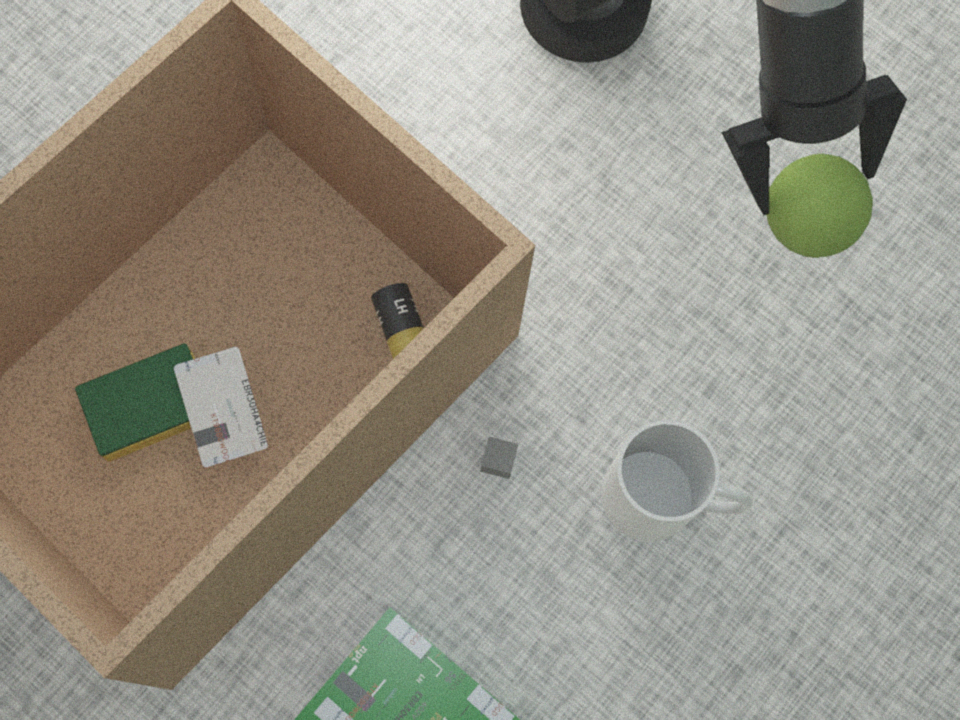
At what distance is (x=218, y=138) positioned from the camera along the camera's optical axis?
3.678 feet

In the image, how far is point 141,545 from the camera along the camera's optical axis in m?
1.09

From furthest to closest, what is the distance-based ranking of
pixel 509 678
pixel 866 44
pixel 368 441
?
pixel 866 44 > pixel 509 678 > pixel 368 441

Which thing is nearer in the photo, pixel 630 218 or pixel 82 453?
pixel 82 453

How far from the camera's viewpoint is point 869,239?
1177 mm

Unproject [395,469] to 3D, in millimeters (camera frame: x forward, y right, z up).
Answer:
(1111, -69, -90)

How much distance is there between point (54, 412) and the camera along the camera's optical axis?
1.11m

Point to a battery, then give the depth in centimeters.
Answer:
(397, 316), 110.9 centimeters

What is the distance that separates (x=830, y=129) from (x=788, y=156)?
0.28 m

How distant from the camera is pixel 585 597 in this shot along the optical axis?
1.09 m

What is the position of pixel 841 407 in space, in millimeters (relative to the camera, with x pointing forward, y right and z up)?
(1135, 303, -40)

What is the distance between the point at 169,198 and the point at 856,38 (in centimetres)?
56.7

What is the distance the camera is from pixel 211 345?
3.715 feet

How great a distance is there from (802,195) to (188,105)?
468 millimetres

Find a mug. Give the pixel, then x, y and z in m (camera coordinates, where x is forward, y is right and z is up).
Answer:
(666,482), at (1.110, 0.153, -0.101)

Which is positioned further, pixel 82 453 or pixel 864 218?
pixel 82 453

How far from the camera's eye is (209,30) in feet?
3.23

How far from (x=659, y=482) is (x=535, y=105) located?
353mm

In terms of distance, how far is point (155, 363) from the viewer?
109.7 cm
